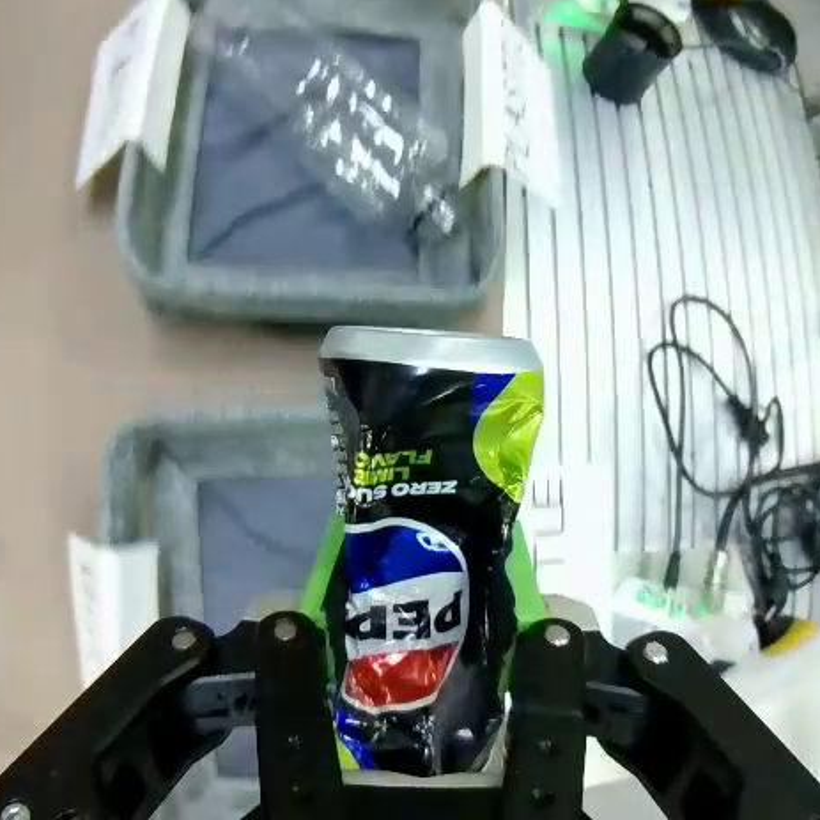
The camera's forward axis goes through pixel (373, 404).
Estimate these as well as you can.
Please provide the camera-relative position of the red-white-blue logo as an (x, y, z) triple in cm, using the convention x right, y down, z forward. (0.7, 4.2, 12.9)
